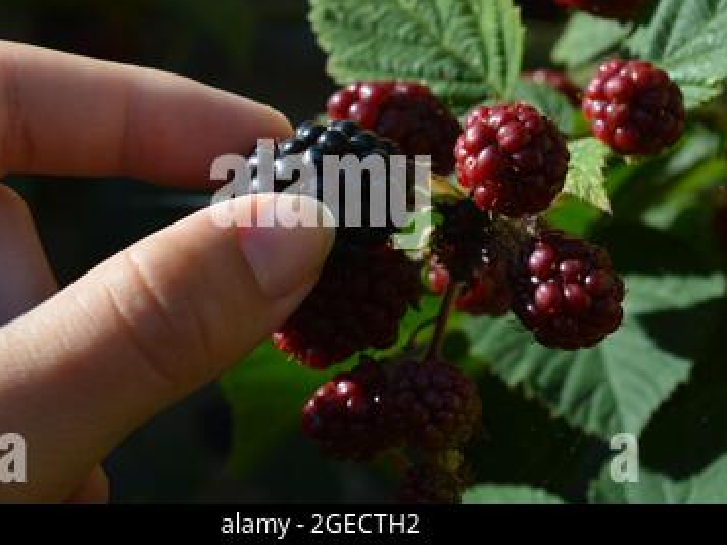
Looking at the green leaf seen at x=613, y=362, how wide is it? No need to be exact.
About 3 cm
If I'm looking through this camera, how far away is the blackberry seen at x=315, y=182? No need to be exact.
About 33 cm
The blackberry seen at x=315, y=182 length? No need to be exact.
About 2 cm
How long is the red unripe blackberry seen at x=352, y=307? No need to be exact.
About 2 cm
